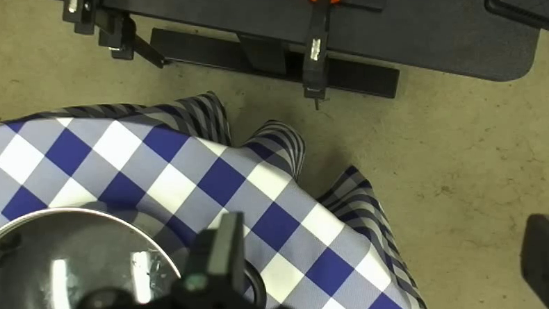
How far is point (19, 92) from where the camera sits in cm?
137.5

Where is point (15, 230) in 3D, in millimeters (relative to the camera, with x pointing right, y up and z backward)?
(-264, -79, -524)

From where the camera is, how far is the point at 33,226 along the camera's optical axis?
536 millimetres

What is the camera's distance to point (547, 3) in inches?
17.54

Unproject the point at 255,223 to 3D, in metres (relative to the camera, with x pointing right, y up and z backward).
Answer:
(-0.022, -0.080, -0.586)

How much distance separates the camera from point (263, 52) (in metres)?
0.998

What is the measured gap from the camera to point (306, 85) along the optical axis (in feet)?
1.634

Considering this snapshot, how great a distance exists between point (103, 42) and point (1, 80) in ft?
3.405

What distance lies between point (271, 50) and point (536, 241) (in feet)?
2.792

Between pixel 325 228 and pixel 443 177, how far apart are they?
80.0 cm

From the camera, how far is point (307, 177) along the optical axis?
1.312 metres

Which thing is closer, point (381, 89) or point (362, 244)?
point (362, 244)

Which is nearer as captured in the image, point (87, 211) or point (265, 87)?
point (87, 211)

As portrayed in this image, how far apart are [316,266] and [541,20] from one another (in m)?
0.337

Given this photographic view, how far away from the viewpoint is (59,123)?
23.71 inches

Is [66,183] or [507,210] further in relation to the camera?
[507,210]

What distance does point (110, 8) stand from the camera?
490 millimetres

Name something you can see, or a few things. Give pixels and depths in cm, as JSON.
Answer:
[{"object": "black bench", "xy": [451, 49], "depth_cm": 46.1}]
